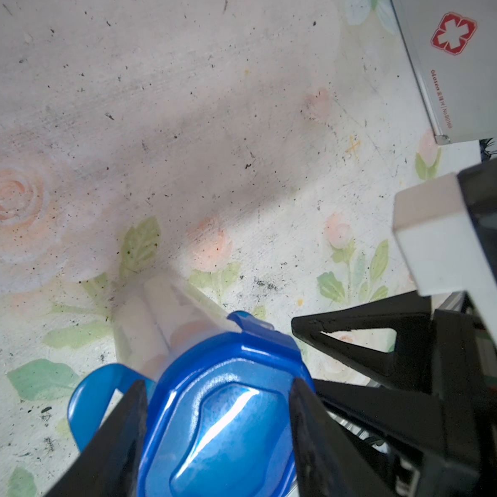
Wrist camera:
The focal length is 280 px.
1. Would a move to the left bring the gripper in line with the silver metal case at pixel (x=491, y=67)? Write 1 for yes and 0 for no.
0
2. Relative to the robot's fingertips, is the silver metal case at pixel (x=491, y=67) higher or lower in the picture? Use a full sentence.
In the picture, the silver metal case at pixel (x=491, y=67) appears higher than the robot's fingertips.
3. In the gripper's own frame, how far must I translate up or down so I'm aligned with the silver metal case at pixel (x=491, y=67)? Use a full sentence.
The gripper's vertical error to the silver metal case at pixel (x=491, y=67), expressed in its own frame, is 102mm up.
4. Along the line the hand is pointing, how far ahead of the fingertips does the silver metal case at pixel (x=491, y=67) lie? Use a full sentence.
The silver metal case at pixel (x=491, y=67) lies ahead of the gripper tips, along the gripper axis, by 273mm.
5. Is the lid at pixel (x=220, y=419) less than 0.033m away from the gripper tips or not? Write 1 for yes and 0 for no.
1
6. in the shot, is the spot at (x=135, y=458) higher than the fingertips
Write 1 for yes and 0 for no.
0.
